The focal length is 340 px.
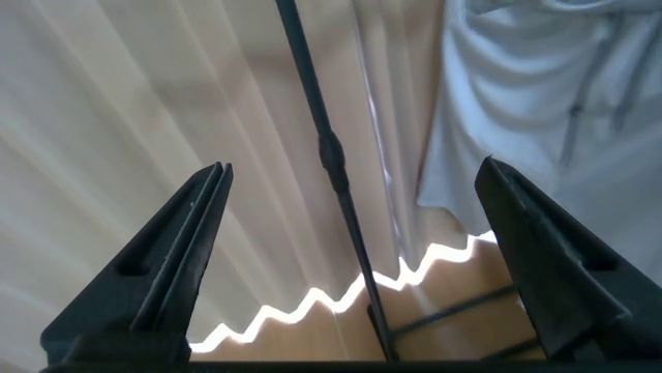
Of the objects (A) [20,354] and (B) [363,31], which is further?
(A) [20,354]

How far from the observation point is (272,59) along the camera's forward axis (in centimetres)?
53.4

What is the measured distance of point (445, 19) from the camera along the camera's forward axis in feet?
1.80

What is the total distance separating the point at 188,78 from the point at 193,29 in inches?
2.98

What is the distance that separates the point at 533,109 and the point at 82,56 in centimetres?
65.3

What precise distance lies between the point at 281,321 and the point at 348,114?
0.76m

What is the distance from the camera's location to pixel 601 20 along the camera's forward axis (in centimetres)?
32.6

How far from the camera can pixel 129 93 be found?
0.52 meters

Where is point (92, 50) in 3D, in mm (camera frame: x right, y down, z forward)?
(-334, -193, 467)

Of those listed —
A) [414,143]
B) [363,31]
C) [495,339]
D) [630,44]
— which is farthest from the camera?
[495,339]

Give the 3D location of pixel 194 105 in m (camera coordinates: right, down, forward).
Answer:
(-0.220, -0.134, 0.548)

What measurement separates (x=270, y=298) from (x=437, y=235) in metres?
0.52

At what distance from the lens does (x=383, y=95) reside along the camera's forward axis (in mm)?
621

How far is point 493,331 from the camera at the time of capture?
936mm

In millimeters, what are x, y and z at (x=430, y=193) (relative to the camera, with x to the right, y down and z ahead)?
(254, 15, 837)

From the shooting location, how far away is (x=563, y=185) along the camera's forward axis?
0.48 m

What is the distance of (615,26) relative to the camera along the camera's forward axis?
1.037 feet

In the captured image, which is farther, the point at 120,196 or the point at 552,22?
the point at 120,196

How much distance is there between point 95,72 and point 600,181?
2.322 ft

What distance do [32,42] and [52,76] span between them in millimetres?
46

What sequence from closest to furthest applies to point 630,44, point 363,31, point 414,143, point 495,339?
point 630,44
point 363,31
point 414,143
point 495,339

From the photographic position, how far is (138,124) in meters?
0.55

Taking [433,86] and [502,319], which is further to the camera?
[502,319]
